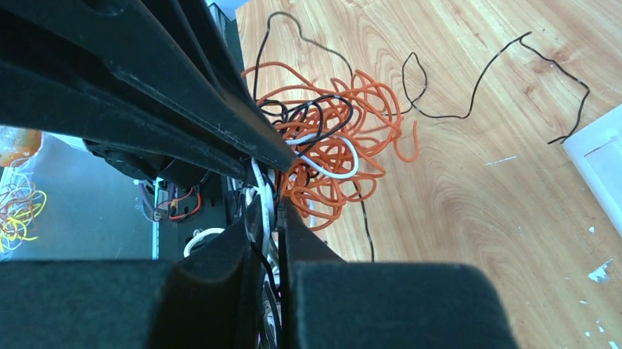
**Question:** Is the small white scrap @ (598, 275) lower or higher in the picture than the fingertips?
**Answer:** lower

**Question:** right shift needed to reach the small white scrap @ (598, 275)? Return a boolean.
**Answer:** true

